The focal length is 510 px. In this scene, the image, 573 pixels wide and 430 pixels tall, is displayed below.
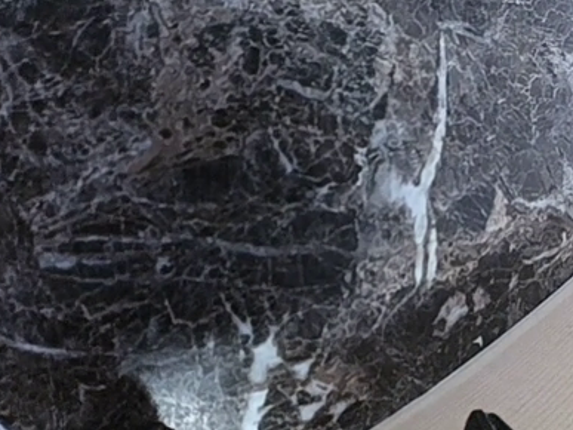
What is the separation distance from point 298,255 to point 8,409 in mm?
72

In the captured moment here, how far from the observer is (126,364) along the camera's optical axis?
0.321 feet

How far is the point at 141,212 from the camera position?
95 millimetres

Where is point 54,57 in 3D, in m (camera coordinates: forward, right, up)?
(0.081, -0.042, 0.027)

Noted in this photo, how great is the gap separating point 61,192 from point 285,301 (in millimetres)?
56

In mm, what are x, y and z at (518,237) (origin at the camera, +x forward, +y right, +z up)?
(167, 82, -9)

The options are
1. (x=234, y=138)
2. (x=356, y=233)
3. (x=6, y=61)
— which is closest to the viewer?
(x=6, y=61)

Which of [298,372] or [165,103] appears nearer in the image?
[165,103]

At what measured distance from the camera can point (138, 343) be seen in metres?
0.099

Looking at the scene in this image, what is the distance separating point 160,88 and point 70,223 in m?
0.031

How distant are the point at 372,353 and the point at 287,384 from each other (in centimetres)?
2.7

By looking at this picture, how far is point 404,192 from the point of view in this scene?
5.19 inches

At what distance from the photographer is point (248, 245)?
10.9cm

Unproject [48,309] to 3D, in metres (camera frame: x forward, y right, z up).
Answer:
(0.088, -0.045, -0.018)

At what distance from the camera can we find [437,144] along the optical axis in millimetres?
136

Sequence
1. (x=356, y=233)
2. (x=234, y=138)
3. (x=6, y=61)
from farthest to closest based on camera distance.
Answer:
(x=356, y=233), (x=234, y=138), (x=6, y=61)

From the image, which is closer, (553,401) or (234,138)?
(234,138)

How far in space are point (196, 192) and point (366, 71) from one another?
5.1 cm

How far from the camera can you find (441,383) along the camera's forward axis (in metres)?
0.153

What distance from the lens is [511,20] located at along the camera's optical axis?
14.8cm

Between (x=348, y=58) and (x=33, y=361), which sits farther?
(x=348, y=58)

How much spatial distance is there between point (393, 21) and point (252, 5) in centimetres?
4.1

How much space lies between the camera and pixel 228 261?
4.22 inches
